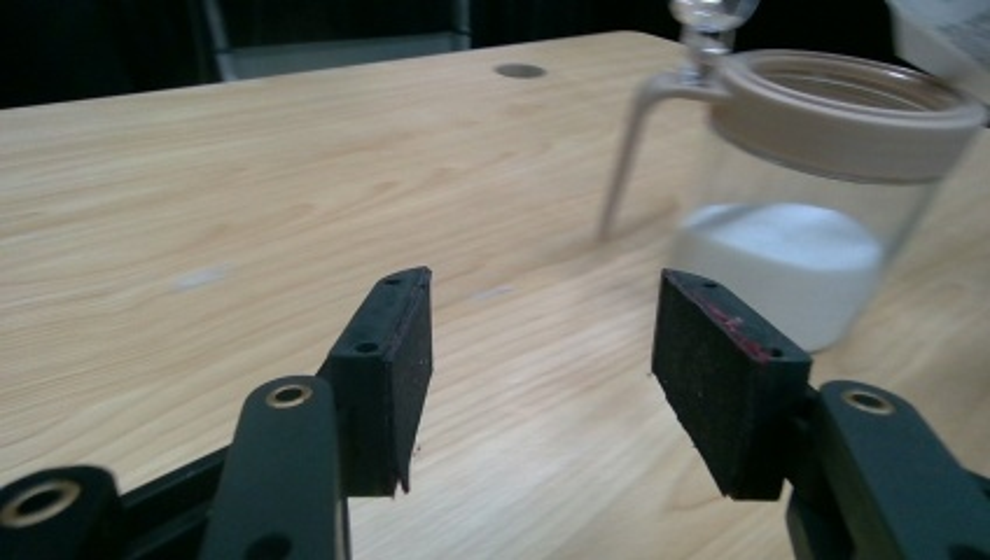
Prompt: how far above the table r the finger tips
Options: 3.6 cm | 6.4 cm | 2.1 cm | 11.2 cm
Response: 6.4 cm

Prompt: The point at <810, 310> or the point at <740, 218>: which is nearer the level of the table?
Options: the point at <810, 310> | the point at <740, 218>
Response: the point at <810, 310>

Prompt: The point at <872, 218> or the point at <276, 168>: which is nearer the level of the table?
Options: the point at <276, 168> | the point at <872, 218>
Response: the point at <276, 168>

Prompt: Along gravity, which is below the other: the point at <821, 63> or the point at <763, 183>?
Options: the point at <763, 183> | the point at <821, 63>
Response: the point at <763, 183>

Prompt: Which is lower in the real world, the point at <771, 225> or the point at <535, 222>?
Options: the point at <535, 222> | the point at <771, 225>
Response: the point at <535, 222>

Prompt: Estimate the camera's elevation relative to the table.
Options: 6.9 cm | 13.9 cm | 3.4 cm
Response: 13.9 cm

